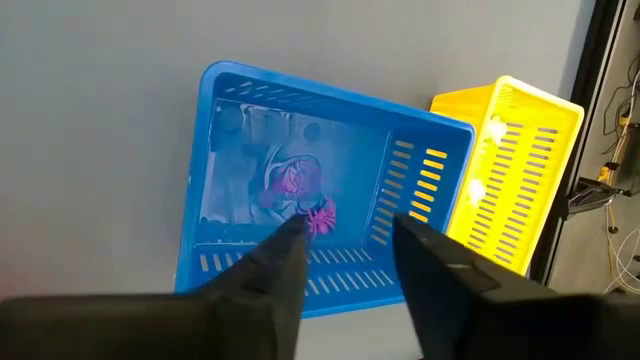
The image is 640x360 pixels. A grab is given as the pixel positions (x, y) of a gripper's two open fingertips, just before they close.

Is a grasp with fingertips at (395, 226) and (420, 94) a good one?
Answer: Yes

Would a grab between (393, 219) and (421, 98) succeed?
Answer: Yes

